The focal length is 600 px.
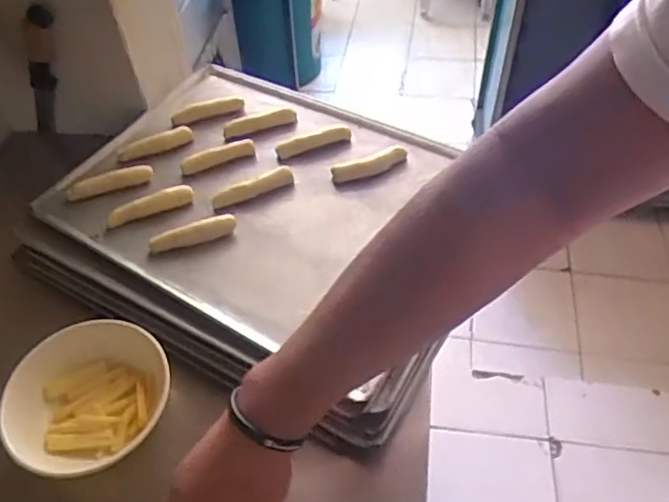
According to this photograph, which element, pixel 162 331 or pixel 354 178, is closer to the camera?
pixel 162 331

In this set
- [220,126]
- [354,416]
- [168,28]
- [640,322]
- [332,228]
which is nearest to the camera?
[354,416]

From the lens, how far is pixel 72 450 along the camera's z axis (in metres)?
0.52

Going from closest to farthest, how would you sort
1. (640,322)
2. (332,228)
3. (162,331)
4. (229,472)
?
(229,472)
(162,331)
(332,228)
(640,322)

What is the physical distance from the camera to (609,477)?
1329mm

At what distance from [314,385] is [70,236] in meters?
0.38

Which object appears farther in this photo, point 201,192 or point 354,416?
point 201,192

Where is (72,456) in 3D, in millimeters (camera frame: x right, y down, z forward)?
(-233, 183, 522)

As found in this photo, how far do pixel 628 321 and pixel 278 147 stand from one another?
1448mm

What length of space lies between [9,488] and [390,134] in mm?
534

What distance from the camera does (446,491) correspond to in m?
1.30

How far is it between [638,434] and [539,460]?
0.23 m

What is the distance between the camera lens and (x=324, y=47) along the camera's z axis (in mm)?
2789

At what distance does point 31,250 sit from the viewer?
2.119 feet

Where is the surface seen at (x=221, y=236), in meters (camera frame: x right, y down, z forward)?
(-0.118, -0.015, 0.623)

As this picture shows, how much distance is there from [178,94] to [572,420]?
1.13 meters

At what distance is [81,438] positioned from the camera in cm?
52.6

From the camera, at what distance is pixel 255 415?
0.41 metres

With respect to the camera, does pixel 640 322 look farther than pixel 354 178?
Yes

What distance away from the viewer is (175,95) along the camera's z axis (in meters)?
0.77

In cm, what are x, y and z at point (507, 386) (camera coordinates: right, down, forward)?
(40.1, 31.6, 144.0)

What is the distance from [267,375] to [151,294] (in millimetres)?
236

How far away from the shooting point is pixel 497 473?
4.392 feet
